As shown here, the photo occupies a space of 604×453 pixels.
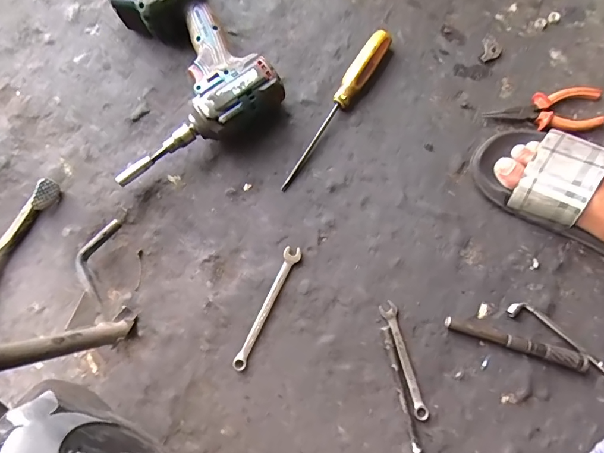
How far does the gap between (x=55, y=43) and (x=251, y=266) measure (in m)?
0.416

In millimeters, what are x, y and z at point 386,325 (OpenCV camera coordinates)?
(102, 120, 493)

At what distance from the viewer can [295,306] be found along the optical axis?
500mm

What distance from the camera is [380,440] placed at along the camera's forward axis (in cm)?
47.2

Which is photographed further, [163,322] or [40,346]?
[163,322]

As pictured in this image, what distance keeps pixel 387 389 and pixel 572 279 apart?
10.82 inches

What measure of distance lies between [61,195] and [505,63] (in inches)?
24.18

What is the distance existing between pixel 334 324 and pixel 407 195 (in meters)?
0.187

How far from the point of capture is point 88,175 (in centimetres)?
52.7

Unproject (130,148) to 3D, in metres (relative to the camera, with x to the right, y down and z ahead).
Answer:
(-0.225, -0.102, 0.536)

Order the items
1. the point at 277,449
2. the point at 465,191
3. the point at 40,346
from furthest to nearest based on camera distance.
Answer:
the point at 465,191, the point at 277,449, the point at 40,346

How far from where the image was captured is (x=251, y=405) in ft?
1.565

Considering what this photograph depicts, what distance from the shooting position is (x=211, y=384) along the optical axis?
1.584 ft

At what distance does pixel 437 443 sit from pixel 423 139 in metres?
0.371

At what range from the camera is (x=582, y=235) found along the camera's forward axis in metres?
0.512

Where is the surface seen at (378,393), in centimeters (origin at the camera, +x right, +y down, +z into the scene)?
(9.0, 19.7, 47.9)

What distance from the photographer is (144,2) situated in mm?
497

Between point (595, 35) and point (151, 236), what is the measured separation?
0.671m

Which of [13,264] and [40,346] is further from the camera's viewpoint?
[13,264]

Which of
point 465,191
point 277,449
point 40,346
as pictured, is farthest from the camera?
point 465,191

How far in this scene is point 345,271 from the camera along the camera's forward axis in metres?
0.506

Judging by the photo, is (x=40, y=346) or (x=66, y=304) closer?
(x=40, y=346)

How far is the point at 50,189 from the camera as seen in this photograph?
1.660 feet
